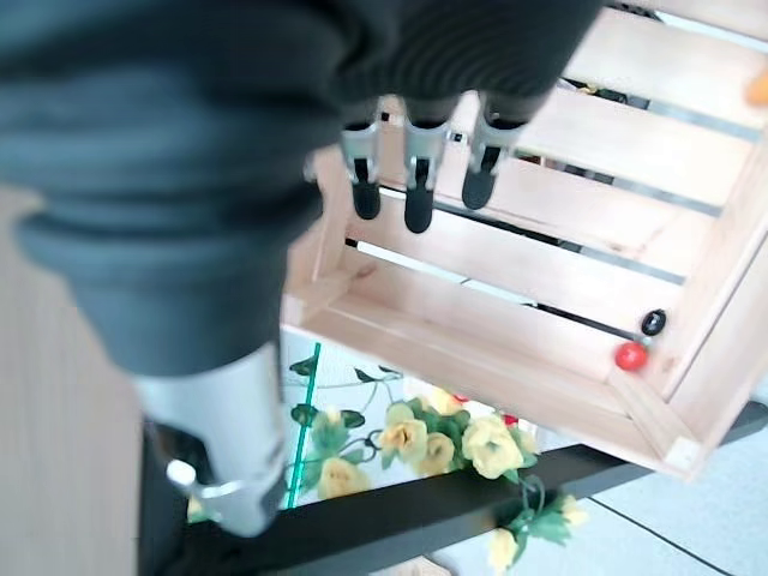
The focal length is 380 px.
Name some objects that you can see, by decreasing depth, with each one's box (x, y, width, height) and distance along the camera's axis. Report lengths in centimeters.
1. red ball: [614, 342, 34, 29], 33.7 cm
2. black oval object: [641, 310, 26, 26], 33.1 cm
3. wooden crate: [284, 10, 484, 468], 31.4 cm

